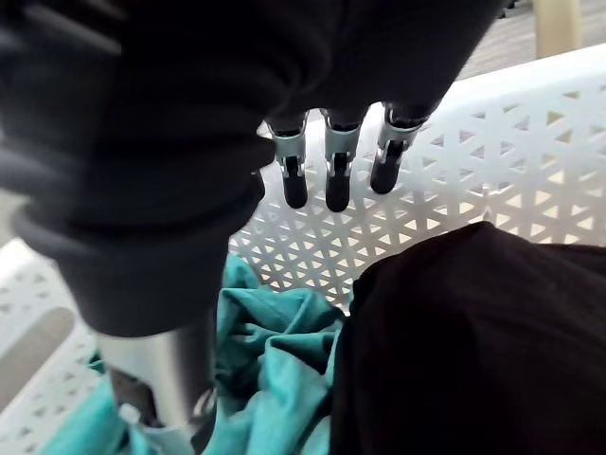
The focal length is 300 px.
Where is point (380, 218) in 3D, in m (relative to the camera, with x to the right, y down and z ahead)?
(0.066, -0.017, 0.214)

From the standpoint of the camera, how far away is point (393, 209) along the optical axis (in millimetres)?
207

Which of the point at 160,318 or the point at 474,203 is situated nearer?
the point at 160,318

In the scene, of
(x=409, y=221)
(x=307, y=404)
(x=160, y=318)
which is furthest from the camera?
(x=409, y=221)

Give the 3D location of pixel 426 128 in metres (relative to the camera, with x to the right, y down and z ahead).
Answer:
(0.076, -0.062, 0.164)

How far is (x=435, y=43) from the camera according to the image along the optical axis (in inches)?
2.62

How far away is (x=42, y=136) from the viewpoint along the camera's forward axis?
46 millimetres

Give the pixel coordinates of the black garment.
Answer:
[454,323]

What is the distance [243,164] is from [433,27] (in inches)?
1.93

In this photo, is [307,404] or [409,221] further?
[409,221]

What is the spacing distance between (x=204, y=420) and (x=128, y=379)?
0.032m

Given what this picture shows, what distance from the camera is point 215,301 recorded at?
87mm

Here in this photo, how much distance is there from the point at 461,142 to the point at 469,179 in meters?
0.025

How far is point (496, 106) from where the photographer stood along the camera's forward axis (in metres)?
0.150

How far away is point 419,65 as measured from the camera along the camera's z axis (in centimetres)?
7.2

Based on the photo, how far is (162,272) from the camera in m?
0.066

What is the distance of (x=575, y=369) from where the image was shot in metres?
0.119

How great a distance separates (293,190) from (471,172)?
4.09 inches
